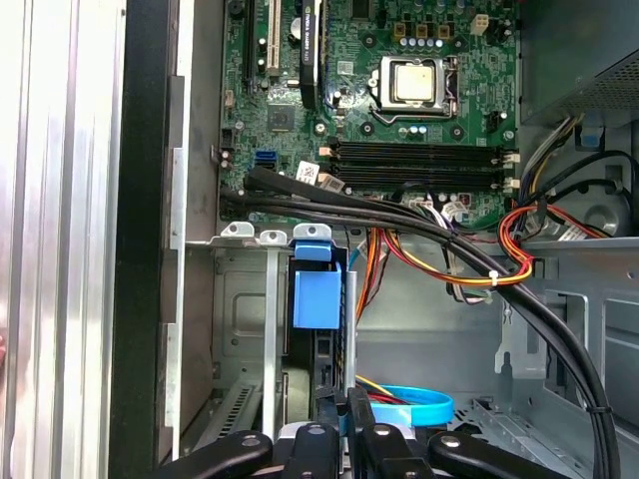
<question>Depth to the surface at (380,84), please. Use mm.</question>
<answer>It's about 323 millimetres away.</answer>
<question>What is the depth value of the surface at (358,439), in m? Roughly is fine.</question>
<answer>It's about 0.11 metres away.</answer>
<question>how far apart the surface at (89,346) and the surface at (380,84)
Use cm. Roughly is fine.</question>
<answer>About 33 centimetres.</answer>
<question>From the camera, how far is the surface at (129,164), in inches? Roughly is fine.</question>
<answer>The camera is 6 inches from the surface at (129,164).</answer>
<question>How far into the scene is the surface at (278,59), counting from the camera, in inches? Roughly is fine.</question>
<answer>The camera is 12 inches from the surface at (278,59).</answer>
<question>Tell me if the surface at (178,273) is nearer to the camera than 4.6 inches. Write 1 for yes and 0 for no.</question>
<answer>0</answer>
